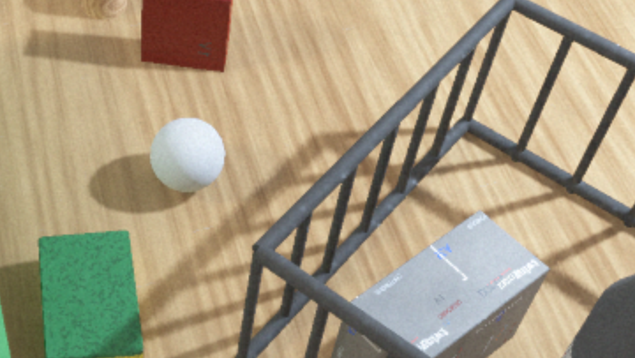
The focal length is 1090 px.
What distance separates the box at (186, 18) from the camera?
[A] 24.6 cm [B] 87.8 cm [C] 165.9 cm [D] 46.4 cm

B

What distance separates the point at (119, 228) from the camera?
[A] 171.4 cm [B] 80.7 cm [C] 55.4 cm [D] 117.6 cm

B

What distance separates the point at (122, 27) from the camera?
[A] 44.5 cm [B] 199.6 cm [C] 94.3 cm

C

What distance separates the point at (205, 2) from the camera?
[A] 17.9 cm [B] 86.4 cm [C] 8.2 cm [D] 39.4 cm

B

